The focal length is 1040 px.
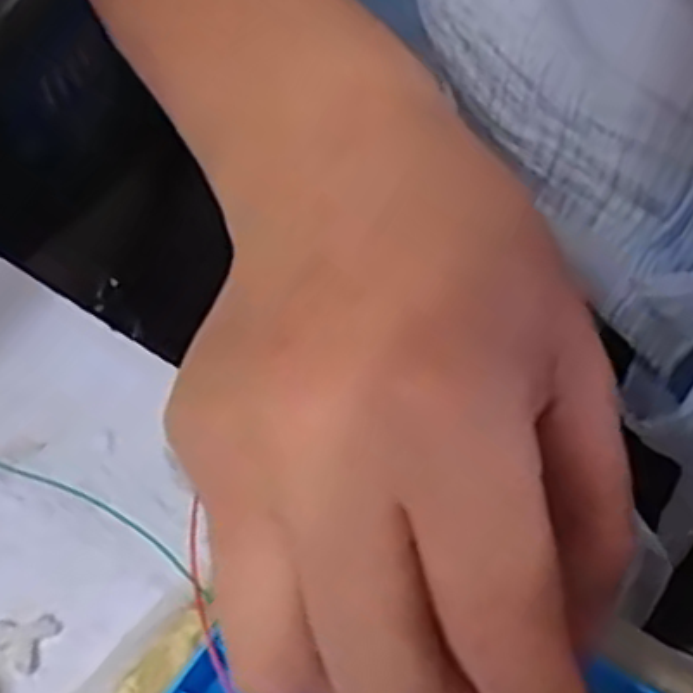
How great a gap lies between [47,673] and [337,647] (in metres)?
0.127

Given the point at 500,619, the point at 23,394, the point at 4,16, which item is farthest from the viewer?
the point at 4,16

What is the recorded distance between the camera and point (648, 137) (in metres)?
0.224

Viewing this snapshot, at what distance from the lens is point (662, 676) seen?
229 millimetres

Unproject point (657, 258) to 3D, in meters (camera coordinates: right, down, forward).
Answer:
(0.070, -0.020, 0.234)

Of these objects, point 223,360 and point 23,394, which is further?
point 23,394

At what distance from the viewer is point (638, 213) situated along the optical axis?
245mm

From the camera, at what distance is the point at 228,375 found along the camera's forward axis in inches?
7.76

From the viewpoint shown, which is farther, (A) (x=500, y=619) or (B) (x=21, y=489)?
(B) (x=21, y=489)

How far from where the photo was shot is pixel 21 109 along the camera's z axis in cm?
94.1

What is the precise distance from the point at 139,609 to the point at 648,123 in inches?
7.16

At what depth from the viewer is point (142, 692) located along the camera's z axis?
22.7 cm

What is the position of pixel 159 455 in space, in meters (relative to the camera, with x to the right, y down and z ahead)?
(-0.056, 0.033, 0.312)

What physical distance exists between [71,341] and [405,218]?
17.7 cm

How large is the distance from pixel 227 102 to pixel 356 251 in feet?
0.255

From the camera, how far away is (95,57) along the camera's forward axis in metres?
0.960

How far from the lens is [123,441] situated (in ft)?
1.041

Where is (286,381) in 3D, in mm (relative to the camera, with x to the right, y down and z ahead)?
(-10, 6, 182)

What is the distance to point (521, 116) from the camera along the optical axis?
253mm

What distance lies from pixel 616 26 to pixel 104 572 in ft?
0.633

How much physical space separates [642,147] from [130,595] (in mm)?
178

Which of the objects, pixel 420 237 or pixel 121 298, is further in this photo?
pixel 121 298

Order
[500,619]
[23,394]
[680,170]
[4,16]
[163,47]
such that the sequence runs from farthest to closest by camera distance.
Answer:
[4,16] → [23,394] → [163,47] → [680,170] → [500,619]
